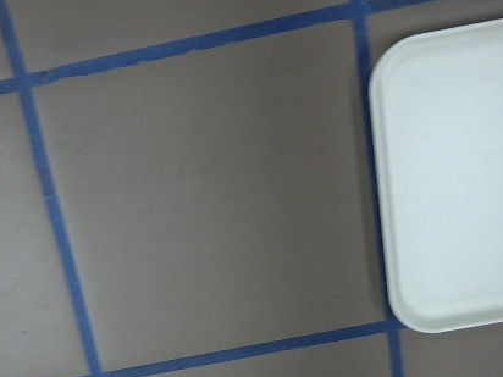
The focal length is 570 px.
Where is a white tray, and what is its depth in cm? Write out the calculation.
Location: (474, 103)
Endpoints: (470, 26), (497, 321)
Size in pixels = √((497 - 470)² + (321 - 26)²) = 296 px
Physical size ≈ 22.4 cm
Depth = focal length · physical size / size in pixels = 570 · 22.4 / 296 = 43.1 cm
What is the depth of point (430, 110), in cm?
40.6
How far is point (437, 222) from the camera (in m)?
0.426
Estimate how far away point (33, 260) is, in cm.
43.8
